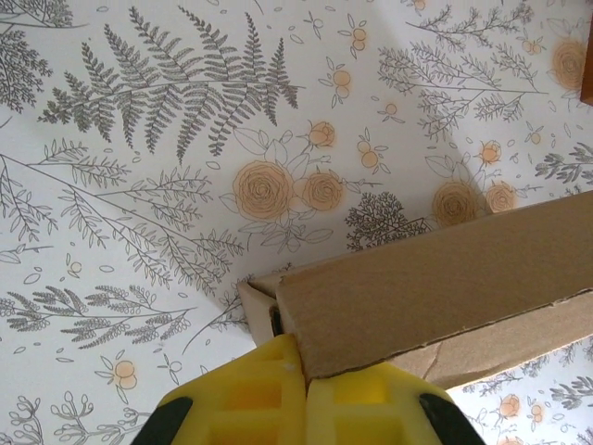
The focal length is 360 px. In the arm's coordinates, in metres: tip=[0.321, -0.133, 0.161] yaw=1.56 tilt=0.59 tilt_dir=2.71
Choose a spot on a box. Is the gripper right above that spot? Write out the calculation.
Box: pixel (517, 294)
Spot straight below the gripper: (252, 301)
Offset right in the picture ≈ 0.061 m
Offset up in the picture ≈ 0.014 m
Picture right, in the arm's axes = (cos(yaw), sin(yaw)) = (cos(1.56), sin(1.56)) = (0.011, 1.000)
Picture up, in the arm's axes = (-sin(yaw), cos(yaw)) = (-1.000, 0.011)
Move = offset right * picture right + offset up * picture up = 0.061 * (0.011, 1.000) + 0.014 * (-1.000, 0.011) = (-0.013, 0.061) m
Target = tip + move = (0.321, -0.133) + (-0.013, 0.061) = (0.308, -0.072) m
Distance to move = sqrt((-0.013)^2 + 0.061^2) = 0.062 m
Lined up (within 0.02 m)? 0.062 >= 0.02, so no
